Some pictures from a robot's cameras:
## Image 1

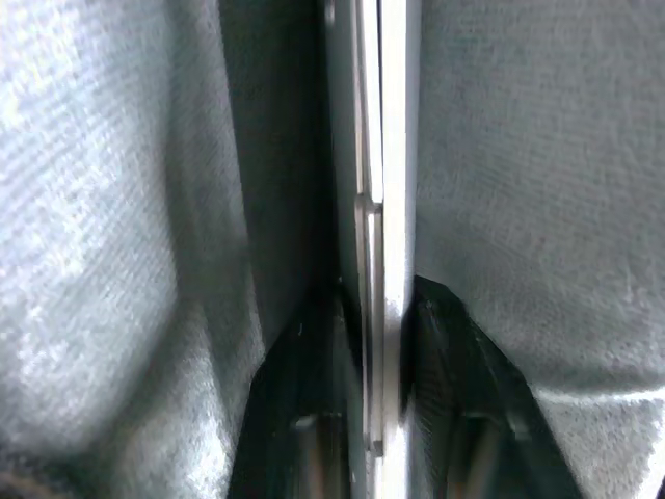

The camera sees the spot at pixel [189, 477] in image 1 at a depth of 0.08 metres.
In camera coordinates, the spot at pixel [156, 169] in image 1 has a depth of 0.07 metres.
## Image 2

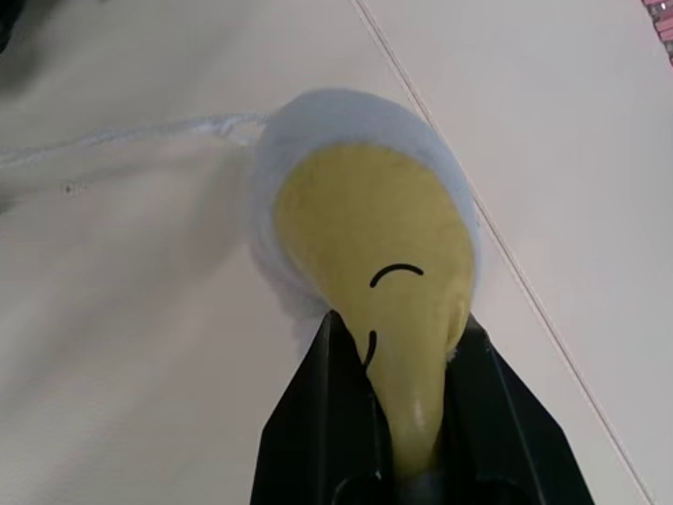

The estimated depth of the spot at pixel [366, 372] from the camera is 0.07 metres.
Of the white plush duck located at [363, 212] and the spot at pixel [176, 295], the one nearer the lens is the white plush duck located at [363, 212].
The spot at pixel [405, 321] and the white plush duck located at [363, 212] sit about 0.02 metres from each other.
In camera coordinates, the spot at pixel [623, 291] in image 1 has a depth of 0.07 metres.
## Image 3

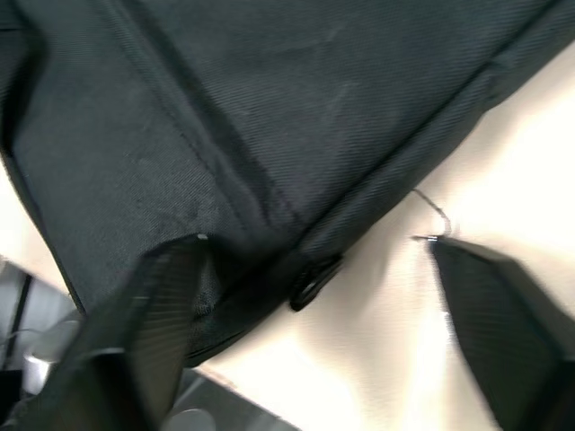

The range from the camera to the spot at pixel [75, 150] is 0.14 metres.
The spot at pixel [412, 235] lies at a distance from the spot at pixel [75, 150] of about 0.13 metres.
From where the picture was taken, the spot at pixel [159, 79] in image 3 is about 0.12 metres away.
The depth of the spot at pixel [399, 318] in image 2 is 0.07 metres.
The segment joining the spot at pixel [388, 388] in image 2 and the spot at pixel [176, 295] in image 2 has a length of 0.08 metres.
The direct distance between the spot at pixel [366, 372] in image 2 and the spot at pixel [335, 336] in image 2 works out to 0.01 metres.
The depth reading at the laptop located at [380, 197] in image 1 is 0.07 metres.
